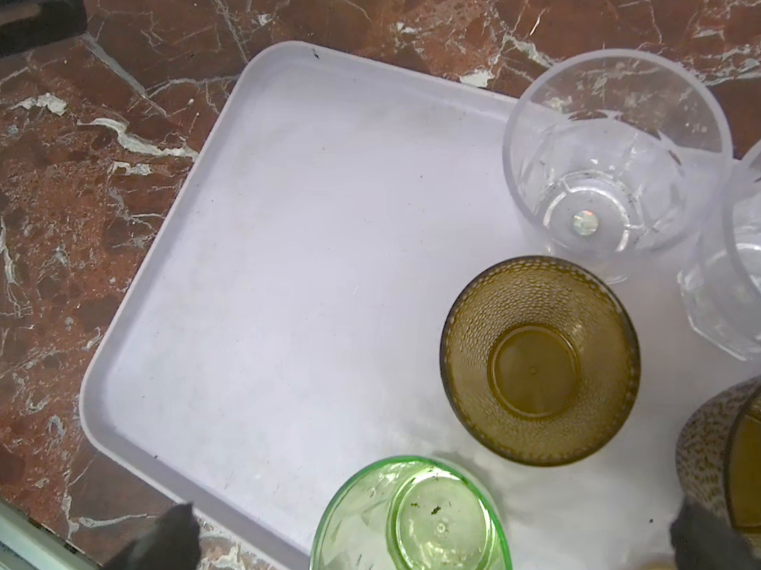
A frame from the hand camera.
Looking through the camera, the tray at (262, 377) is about 28.2 cm away.
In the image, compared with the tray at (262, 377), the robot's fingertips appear lower.
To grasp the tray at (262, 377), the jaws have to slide left.
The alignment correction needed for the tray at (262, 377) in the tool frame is 9.6 cm to the left and 9.9 cm down.
